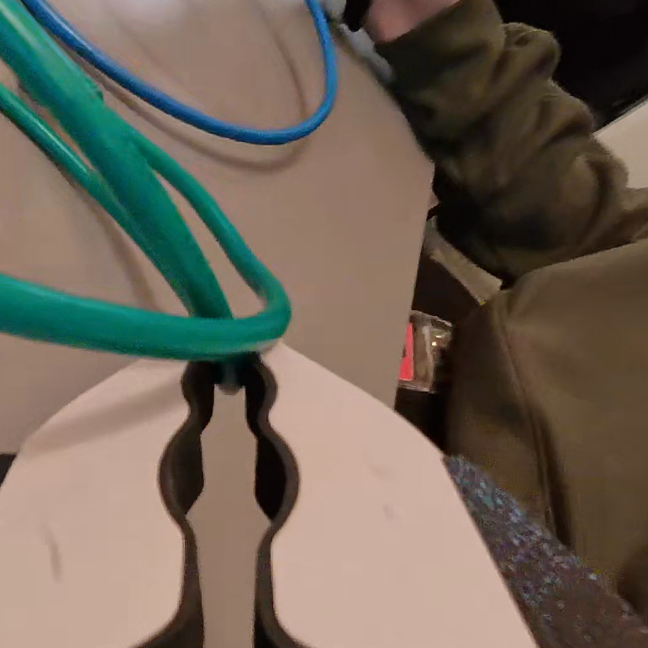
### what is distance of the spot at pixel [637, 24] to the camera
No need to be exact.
1.26 metres

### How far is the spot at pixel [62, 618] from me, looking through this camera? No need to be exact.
0.07 metres

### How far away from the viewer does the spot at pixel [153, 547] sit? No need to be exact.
0.08 metres

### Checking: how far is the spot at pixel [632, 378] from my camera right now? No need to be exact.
0.40 metres

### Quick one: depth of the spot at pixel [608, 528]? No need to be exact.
0.33 metres

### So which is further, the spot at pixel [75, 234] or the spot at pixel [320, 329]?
the spot at pixel [320, 329]

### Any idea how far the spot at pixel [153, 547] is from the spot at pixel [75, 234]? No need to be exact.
0.16 metres

